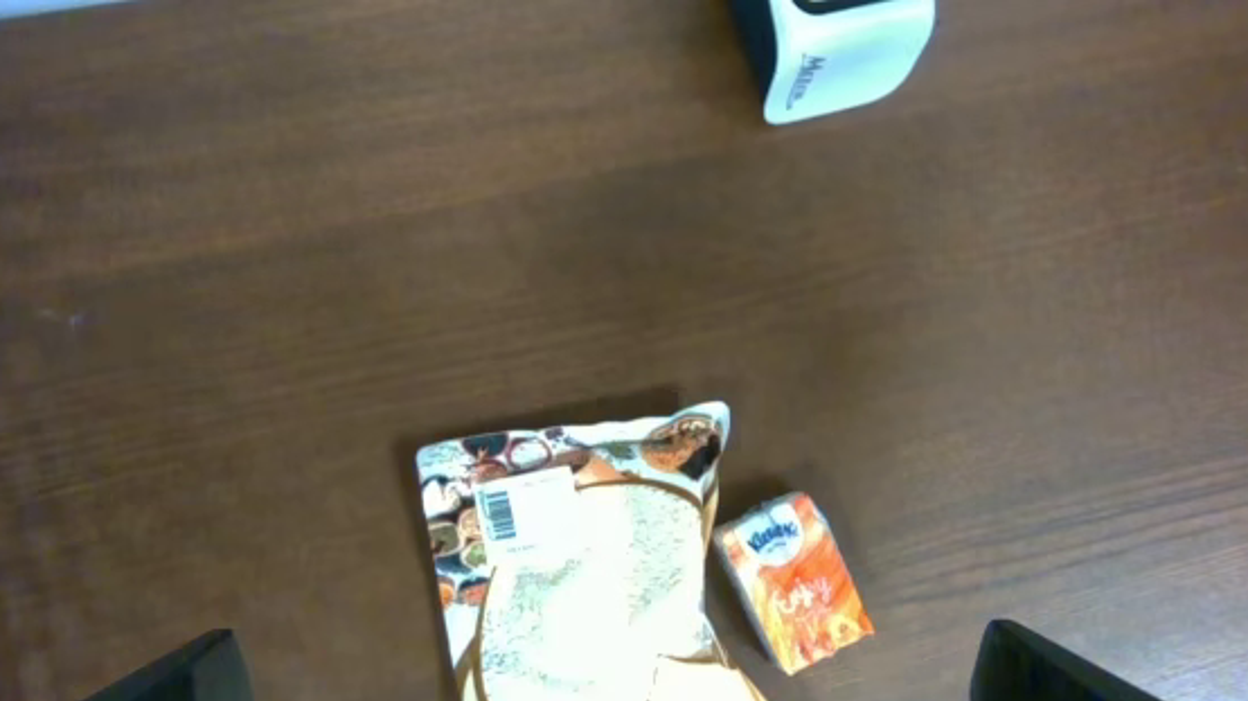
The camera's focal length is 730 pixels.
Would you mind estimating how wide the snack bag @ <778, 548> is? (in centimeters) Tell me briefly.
roughly 5.1 centimetres
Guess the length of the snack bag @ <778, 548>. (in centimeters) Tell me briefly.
About 7.7 centimetres, I think.
